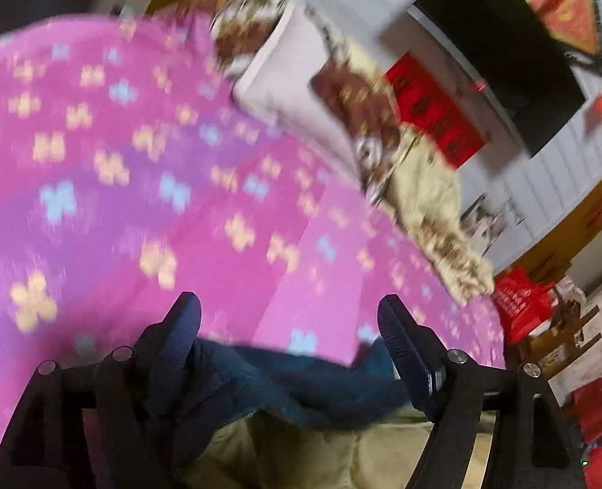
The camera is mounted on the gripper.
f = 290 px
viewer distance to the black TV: 67 centimetres
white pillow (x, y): (288,77)
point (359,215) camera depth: 56 centimetres
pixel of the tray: not in frame
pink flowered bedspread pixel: (106,203)
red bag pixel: (520,299)
